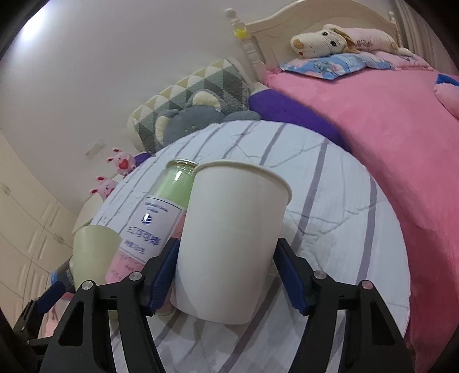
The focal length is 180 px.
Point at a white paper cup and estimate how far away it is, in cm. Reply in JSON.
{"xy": [238, 201], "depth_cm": 9.2}
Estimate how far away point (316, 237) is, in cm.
12.2
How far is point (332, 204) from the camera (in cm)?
13.1
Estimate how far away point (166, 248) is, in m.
0.099
